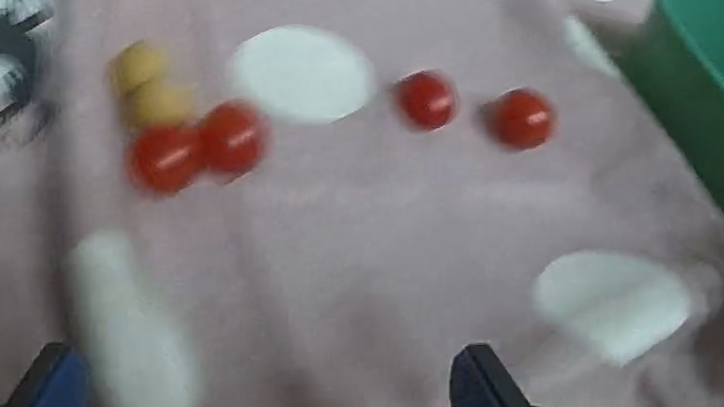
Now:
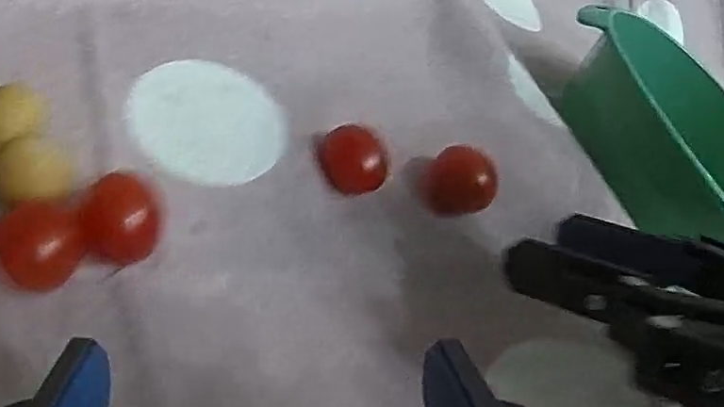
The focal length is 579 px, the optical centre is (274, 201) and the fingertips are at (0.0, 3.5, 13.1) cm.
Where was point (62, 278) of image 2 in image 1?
[186, 182]
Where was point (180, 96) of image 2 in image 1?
[281, 55]
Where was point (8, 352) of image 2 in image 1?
[143, 239]
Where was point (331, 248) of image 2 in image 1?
[407, 170]
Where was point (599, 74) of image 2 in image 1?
[652, 32]
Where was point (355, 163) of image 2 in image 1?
[428, 104]
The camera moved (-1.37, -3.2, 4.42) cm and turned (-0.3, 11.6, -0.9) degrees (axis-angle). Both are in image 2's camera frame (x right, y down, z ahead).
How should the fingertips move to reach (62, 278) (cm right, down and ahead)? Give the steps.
In image 1: (186, 182)
Lens distortion: small
With the camera's turn undone = (186, 182) rotated by (0.3, -11.6, 0.9) degrees = (61, 175)
Shift in y = 175 − 278 = -103 px
Pixels from centre = 175 − 201 = -26 px
Depth = (focal length × move down − pixels from centre × move ahead) / shift = (579 × (-3.2) − (-26) × 4.42) / (-103) = (-1852.8 − (-114.92)) / (-103) = -1737.88 / (-103) = 16.9 cm
Right of the camera ≈ -6.5 cm
Down from the camera ≈ 2.4 cm
From the fingertips = (right, down, depth) − fingertips = (-6.5, 2.4, 16.9) − (0.0, 3.5, 13.1) = (-6.5, -1.1, 3.8) cm
Between the fingers? no
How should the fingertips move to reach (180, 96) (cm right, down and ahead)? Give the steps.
In image 1: (281, 55)
Lens distortion: small
With the camera's turn undone = (281, 55) rotated by (0.3, -11.6, 0.9) degrees = (165, 48)
Shift in y = 48 − 96 = -48 px
Pixels from centre = 48 − 201 = -153 px
Depth = (focal length × move down − pixels from centre × move ahead) / shift = (579 × (-3.2) − (-153) × 4.42) / (-48) = (-1852.8 − (-676.26)) / (-48) = -1176.54 / (-48) = 24.5 cm
Right of the camera = (x − centre x) × depth / focal length = (180 − 274) × 24.5 / 579 = -4.0 cm
Down from the camera = (y − centre y) × depth / focal length = (96 − 201) × 24.5 / 579 = -4.4 cm
From the fingertips = (right, down, depth) − fingertips = (-4.0, -4.4, 24.5) − (0.0, 3.5, 13.1) = (-4.0, -7.9, 11.4) cm
Between the fingers? no
